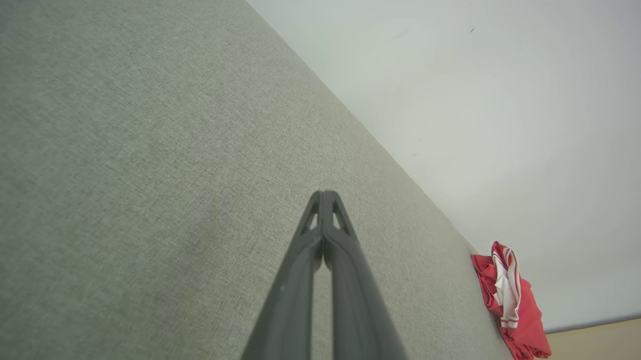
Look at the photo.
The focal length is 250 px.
- What depth does the camera see point column 542, row 199 at?
- about 659 millimeters
- What depth does the camera see point column 562, row 287 at?
- about 880 millimeters
- What depth does the camera see point column 280, row 106 at?
- about 251 millimeters
- What depth does the camera see point column 419, row 156 at?
- about 640 millimeters
- What depth does the camera see point column 175, row 62 at?
- about 186 millimeters
- What depth does the camera see point column 144, row 228 at?
- about 126 millimeters
